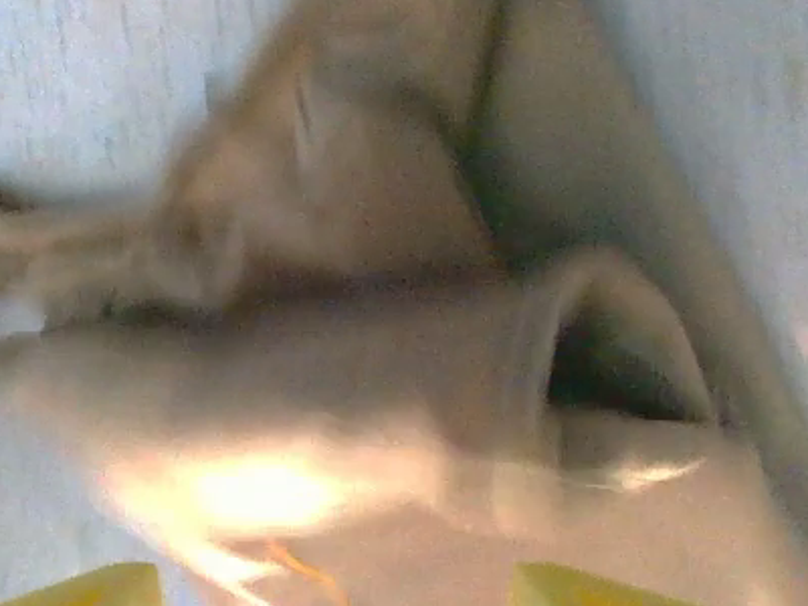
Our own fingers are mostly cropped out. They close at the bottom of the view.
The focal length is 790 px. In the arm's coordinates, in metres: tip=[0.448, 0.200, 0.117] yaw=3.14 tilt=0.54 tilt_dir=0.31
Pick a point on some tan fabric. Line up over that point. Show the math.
Tan fabric: at (433, 126)
Going straight down, the gripper lands at: (528, 291)
Error right in the image ~ -0.030 m
Error up in the image ~ 0.018 m
Image right, in the arm's axes = (cos(yaw), sin(yaw)) = (cos(3.14), sin(3.14)) = (-1.000, 0.002)
Image up, in the arm's axes = (-sin(yaw), cos(yaw)) = (-0.002, -1.000)
Move = error right * image right + error up * image up = -0.030 * (-1.000, 0.002) + 0.018 * (-0.002, -1.000) = (0.030, -0.018) m
Goal = tip + move = (0.448, 0.200) + (0.030, -0.018) = (0.478, 0.182) m
Distance to move = sqrt(0.030**2 + (-0.018)**2) = 0.035 m
Lined up before moving (within 0.02 m)? 0.035 >= 0.02, so no
